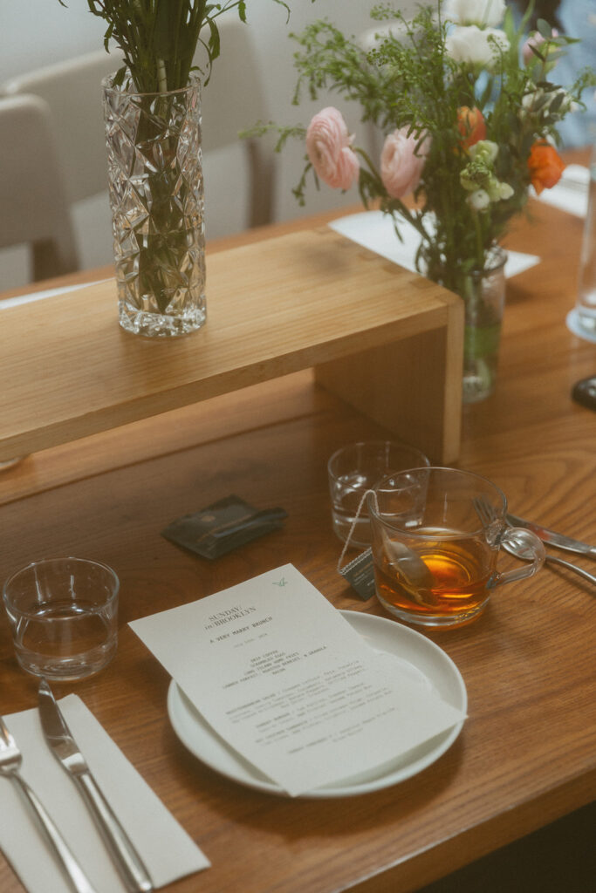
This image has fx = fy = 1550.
the white plate distance from viewpoint = 83.1 cm.
camera depth of the surface at (x=141, y=258) = 97.9 cm.
the glass teacup depth = 96.0 cm.
the menu card depth (from camera) = 89.4 cm.
camera depth of the dark tea packet near (x=222, y=527) = 103.3 cm.
the glass bud vase near (x=156, y=207) camera depth = 96.2 cm.
lens-to-surface at (x=269, y=719) distance = 86.7 cm.
the surface at (x=311, y=312) observed depth = 103.8 cm.
